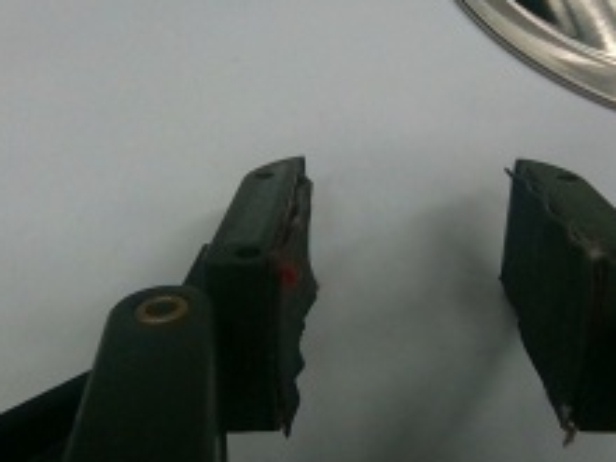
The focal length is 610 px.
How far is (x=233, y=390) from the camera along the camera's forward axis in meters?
0.07

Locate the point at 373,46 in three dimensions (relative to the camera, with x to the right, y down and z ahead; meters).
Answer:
(0.016, -0.044, 0.141)

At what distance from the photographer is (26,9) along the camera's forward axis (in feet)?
0.51

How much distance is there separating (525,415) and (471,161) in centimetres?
5.1

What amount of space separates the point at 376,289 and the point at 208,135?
1.97 inches

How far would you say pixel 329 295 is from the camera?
0.11 metres

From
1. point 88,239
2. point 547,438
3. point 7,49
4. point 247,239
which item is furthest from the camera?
point 7,49

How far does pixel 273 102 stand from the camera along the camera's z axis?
0.13 metres

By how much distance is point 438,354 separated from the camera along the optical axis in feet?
0.35

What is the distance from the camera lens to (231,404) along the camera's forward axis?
0.228 feet

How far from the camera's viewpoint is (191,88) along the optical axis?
13.8cm

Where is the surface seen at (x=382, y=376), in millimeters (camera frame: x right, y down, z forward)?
(13, 25, 105)

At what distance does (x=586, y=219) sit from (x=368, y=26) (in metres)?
0.09

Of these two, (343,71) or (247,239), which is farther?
(343,71)

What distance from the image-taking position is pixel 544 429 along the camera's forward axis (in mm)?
98

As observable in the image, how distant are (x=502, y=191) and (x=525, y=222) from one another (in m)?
0.04

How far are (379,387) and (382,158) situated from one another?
0.154ft

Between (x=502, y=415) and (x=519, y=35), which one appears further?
(x=519, y=35)

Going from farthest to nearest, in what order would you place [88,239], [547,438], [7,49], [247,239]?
[7,49]
[88,239]
[547,438]
[247,239]

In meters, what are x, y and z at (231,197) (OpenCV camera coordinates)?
(-0.015, -0.007, 0.121)

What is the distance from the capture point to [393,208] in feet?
0.39

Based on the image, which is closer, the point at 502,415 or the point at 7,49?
the point at 502,415

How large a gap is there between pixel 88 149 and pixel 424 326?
7.9cm
